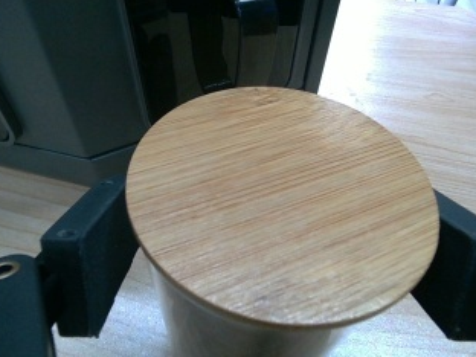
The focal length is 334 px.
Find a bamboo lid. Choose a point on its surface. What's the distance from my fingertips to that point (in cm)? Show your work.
Where the fingertips would meet: pixel (252, 193), depth ≈ 11.2 cm
Bamboo lid: pixel (281, 205), depth ≈ 5.3 cm
Forward = object depth - fingertip depth = 5.3 - 11.2 = -5.9 cm
Right of the fingertips ≈ 0.0 cm
Down from the fingertips ≈ -0.2 cm
Total distance = √(forward² + right² + down²) = √((-5.9)² + 0.0² + (-0.2)²) = 5.9 cm
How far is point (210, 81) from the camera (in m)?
0.127
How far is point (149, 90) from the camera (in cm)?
11.2
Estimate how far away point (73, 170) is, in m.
0.129
